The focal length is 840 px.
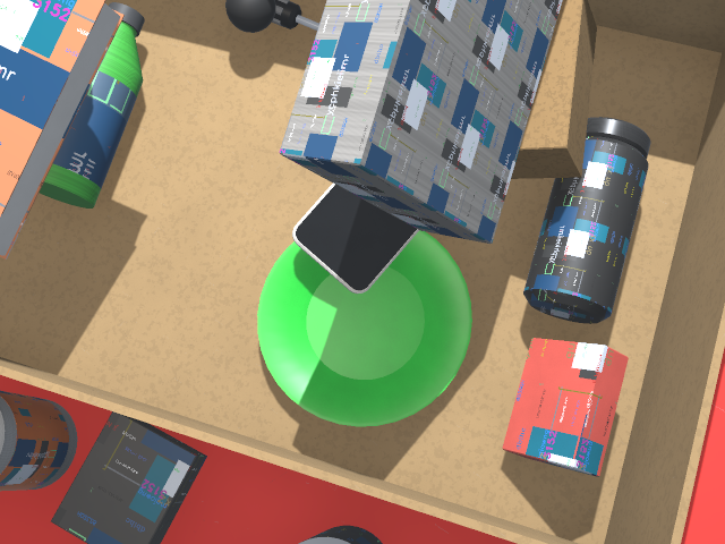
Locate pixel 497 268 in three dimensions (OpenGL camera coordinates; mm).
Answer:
(103, 3, -635)

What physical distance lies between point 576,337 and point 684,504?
0.20 m

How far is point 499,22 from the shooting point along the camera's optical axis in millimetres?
505

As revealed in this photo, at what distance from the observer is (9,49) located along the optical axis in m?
0.53

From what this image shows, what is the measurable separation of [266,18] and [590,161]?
274mm

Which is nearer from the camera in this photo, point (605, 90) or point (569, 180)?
point (569, 180)

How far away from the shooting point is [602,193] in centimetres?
57.7

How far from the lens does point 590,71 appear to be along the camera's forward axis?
600mm

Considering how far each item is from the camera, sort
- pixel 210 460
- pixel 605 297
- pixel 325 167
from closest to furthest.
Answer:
1. pixel 325 167
2. pixel 605 297
3. pixel 210 460

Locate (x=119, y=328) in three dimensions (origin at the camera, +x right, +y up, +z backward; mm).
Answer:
(-189, -44, -653)

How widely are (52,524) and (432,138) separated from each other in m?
0.41

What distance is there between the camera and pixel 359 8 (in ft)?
1.48

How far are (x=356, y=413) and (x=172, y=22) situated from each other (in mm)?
367

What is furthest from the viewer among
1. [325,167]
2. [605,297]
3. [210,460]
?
[210,460]

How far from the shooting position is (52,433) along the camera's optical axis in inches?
23.60

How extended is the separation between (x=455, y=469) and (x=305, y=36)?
1.209 ft

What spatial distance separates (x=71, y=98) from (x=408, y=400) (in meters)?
0.31

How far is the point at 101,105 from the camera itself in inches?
25.21

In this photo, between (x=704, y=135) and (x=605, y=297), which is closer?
(x=605, y=297)

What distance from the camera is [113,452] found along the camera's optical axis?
23.83 inches

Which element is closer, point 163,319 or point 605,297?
point 605,297

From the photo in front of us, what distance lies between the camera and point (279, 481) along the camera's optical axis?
617 millimetres

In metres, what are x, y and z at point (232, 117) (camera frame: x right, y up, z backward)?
(-0.106, 0.126, -0.686)
